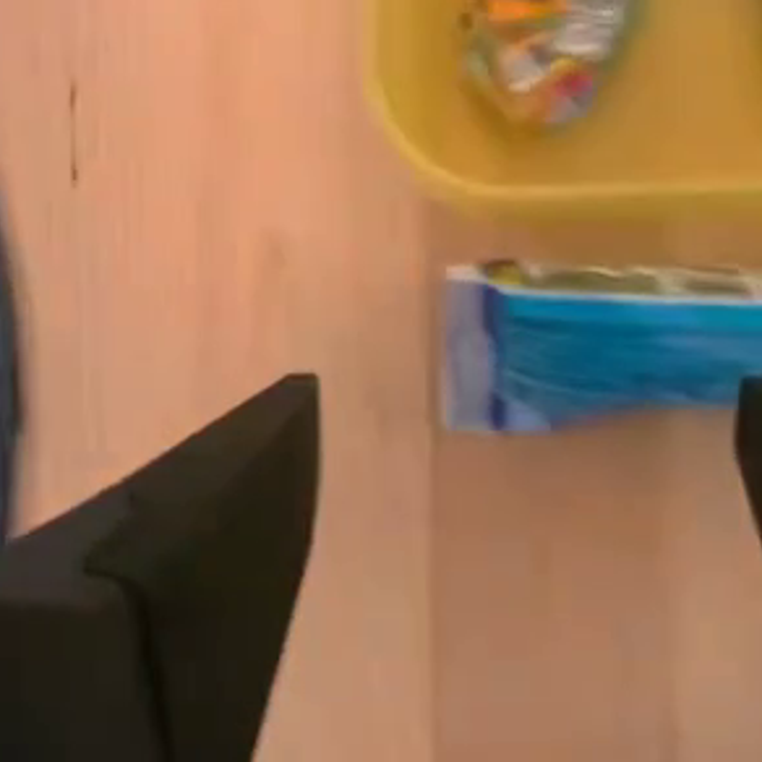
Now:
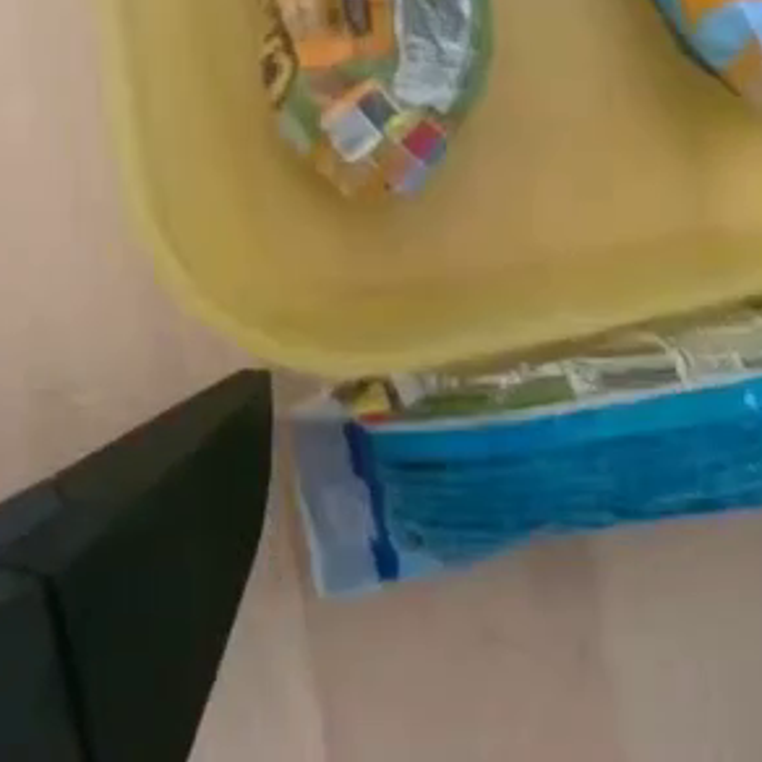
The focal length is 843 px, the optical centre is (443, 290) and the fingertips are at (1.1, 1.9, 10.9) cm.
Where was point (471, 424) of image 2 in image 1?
[578, 296]
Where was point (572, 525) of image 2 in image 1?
[653, 399]
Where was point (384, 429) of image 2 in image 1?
[512, 291]
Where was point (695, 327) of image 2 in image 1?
out of view
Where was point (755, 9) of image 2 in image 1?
out of view
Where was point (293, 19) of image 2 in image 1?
out of view
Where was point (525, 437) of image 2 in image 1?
[620, 313]
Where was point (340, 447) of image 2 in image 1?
[477, 305]
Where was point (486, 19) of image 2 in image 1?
out of view
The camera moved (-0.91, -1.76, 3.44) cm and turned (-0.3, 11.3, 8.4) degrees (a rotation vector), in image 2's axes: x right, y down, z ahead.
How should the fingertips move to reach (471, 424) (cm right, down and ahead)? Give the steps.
In image 1: (578, 296)
Lens distortion: small
With the camera's turn undone = (578, 296) rotated by (0.3, -11.3, -8.4) degrees = (410, 284)
Disparity in y = 284 − 424 = -140 px
Pixels from centre = 284 − 290 = -6 px
Depth = (focal length × move down − pixels from centre × move ahead) ÷ disparity = (843 × (-1.76) − (-6) × 3.44) ÷ (-140) = (-1483.68 − (-20.64)) ÷ (-140) = -1463.04 ÷ (-140) = 10.5 cm
Right of the camera = (x − centre x) × depth ÷ focal length = (471 − 443) × 10.5 ÷ 843 = 0.3 cm
Down from the camera = (y − centre y) × depth ÷ focal length = (424 − 290) × 10.5 ÷ 843 = 1.7 cm
Offset = (right, down, depth) − fingertips = (0.3, 1.7, 10.5) − (1.1, 1.9, 10.9) = (-0.8, -0.2, -0.4) cm
Would closing now pinch that exact spot? yes
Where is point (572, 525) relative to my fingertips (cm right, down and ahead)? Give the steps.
In image 1: (653, 399)
Lens distortion: small
With the camera's turn undone = (653, 399) rotated by (0.3, -11.3, -8.4) degrees = (496, 372)
Disparity in y = 372 − 525 = -153 px
Pixels from centre = 372 − 290 = 82 px
Depth = (focal length × move down − pixels from centre × move ahead) ÷ disparity = (843 × (-1.76) − 82 × 3.44) ÷ (-153) = (-1483.68 − 282.08) ÷ (-153) = -1765.76 ÷ (-153) = 11.5 cm
Right of the camera = (x − centre x) × depth ÷ focal length = (572 − 443) × 11.5 ÷ 843 = 1.8 cm
Down from the camera = (y − centre y) × depth ÷ focal length = (525 − 290) × 11.5 ÷ 843 = 3.2 cm
Offset = (right, down, depth) − fingertips = (1.8, 3.2, 11.5) − (1.1, 1.9, 10.9) = (0.7, 1.3, 0.6) cm
Would closing now pinch that exact spot? maybe
